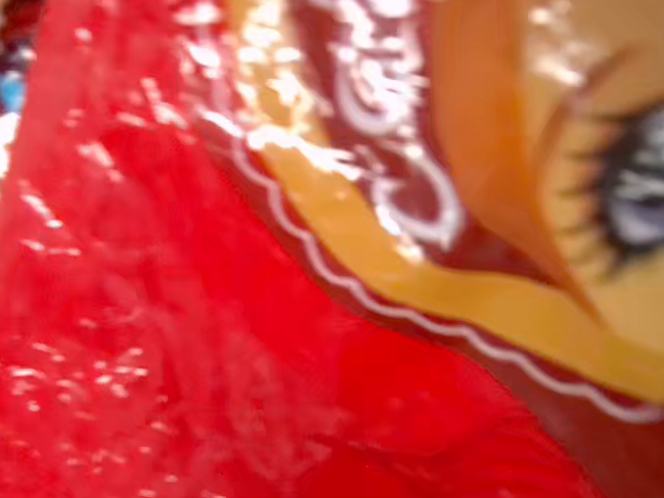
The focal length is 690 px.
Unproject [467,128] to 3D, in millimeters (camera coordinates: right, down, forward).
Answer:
(13, -11, 68)

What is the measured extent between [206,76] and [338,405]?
0.04 m

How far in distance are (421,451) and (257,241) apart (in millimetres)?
31

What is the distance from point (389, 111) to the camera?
0.07 meters

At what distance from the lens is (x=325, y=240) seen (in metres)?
0.08

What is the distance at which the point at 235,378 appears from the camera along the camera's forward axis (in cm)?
9.0

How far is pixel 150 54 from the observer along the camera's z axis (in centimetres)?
8.4

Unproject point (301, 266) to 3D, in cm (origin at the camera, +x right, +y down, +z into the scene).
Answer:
(-0.4, 0.2, 8.2)

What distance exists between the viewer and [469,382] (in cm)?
7.6

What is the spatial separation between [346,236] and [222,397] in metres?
0.03

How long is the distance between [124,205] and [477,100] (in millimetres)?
49

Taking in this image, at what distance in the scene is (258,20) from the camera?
0.250 feet

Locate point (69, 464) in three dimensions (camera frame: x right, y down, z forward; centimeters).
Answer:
(-4.1, 3.1, 10.5)

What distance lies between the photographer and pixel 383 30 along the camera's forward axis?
2.75 inches

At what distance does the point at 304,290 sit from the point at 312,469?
0.02 metres

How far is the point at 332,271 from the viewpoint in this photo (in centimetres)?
8.0

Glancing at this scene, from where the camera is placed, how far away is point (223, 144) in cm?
8.1

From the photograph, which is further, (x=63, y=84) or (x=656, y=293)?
(x=63, y=84)

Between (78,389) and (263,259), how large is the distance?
0.04 meters

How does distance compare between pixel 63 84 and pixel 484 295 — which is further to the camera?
pixel 63 84

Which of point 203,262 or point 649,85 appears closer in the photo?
point 649,85
